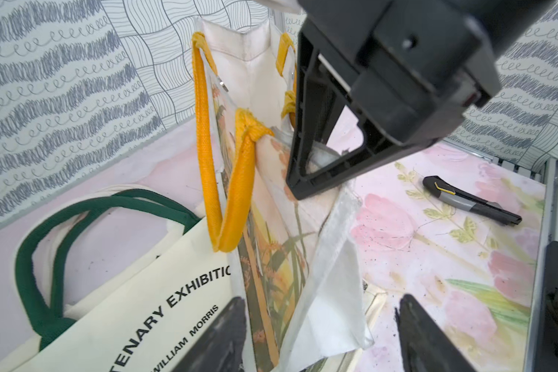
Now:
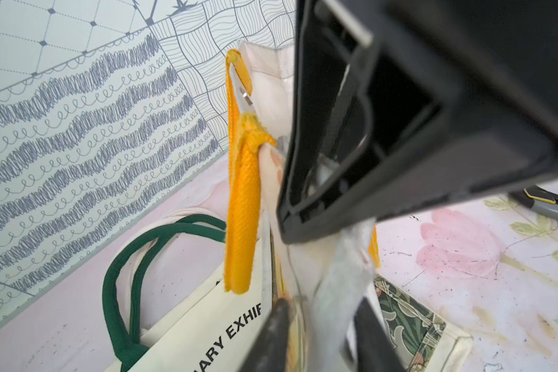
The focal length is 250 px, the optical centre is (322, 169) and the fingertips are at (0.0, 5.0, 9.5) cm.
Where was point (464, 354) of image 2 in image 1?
[380, 306]
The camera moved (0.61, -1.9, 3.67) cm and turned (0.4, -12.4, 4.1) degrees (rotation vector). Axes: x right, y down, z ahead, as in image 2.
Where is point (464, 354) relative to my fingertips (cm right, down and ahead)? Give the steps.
Same point in image 1: (380, 306)
Lens distortion: small
With the camera's turn undone = (380, 306) rotated by (-0.4, 12.4, -4.1) degrees = (452, 313)
Disparity in y = 313 - 354 = -41 px
Pixels from centre = 313 - 169 = 144 px
Depth = (focal length × move down - pixels from centre × move ahead) / disparity = (250 × (-1.9) - 144 × 3.67) / (-41) = (-475 - 528.48) / (-41) = -1003.48 / (-41) = 24.5 cm
Right of the camera ≈ 14.1 cm
Down from the camera ≈ 17.1 cm
From the fingertips = (right, down, depth) - fingertips = (14.1, 17.1, 24.5) - (0.0, 5.0, 9.5) = (14.1, 12.1, 15.0) cm
Between the fingers? no
